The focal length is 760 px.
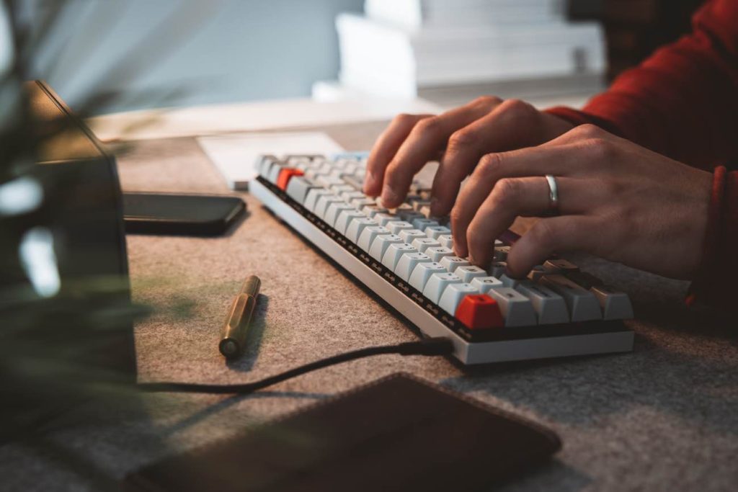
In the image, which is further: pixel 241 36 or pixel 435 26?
pixel 241 36

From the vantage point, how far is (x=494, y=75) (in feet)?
4.70

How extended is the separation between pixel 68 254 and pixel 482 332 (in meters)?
0.22

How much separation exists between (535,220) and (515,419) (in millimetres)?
390

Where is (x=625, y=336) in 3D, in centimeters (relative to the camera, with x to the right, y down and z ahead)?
(15, 5, 46)

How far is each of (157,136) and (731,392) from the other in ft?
2.66

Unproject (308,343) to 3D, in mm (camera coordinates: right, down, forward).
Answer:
(-37, 60, 466)

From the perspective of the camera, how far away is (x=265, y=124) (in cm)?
113

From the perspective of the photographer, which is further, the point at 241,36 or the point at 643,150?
the point at 241,36

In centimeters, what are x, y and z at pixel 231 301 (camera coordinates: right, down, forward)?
(-9, 4, 52)

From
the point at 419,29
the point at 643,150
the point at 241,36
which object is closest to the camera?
the point at 643,150

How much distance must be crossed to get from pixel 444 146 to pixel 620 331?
0.29 meters

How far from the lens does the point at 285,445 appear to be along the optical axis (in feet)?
1.10

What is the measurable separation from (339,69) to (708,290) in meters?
1.58

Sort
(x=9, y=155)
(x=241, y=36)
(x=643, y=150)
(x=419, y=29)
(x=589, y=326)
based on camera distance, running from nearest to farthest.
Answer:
(x=9, y=155) → (x=589, y=326) → (x=643, y=150) → (x=419, y=29) → (x=241, y=36)

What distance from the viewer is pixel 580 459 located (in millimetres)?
346

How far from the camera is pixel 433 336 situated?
452 millimetres

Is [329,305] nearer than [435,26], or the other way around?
[329,305]

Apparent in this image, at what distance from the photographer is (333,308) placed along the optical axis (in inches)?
20.6

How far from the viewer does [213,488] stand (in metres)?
0.31

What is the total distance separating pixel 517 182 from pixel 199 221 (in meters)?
0.31

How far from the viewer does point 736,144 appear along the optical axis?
93 cm

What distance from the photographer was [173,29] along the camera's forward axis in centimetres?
26
